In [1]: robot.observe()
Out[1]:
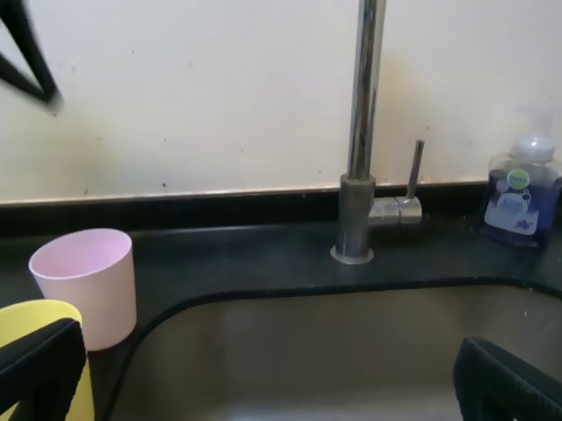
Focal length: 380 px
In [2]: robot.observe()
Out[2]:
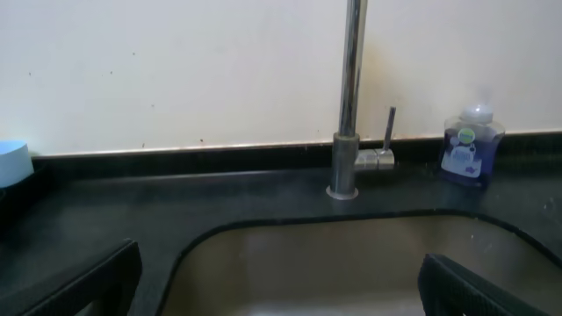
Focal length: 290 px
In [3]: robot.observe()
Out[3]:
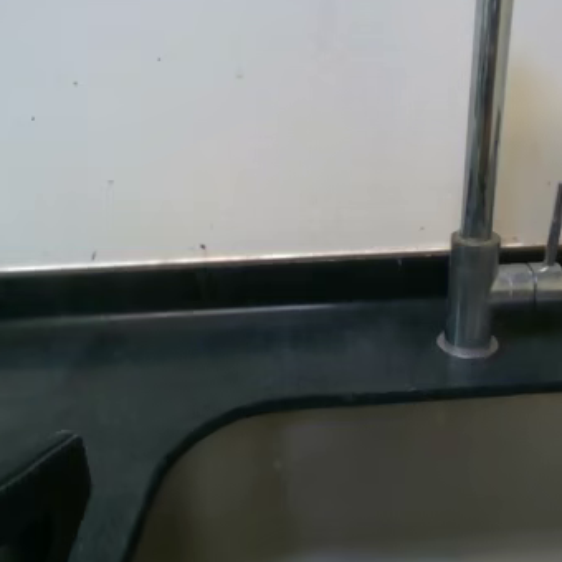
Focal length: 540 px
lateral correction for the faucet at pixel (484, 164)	Right.
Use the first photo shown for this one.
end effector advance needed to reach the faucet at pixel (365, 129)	11.8 inches.
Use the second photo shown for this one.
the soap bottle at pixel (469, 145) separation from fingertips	17.5 inches.
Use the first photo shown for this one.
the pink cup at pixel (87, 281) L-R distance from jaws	5.4 inches to the left.
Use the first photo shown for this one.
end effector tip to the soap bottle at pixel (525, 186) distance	17.4 inches.
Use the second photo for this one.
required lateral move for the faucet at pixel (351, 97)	Right.
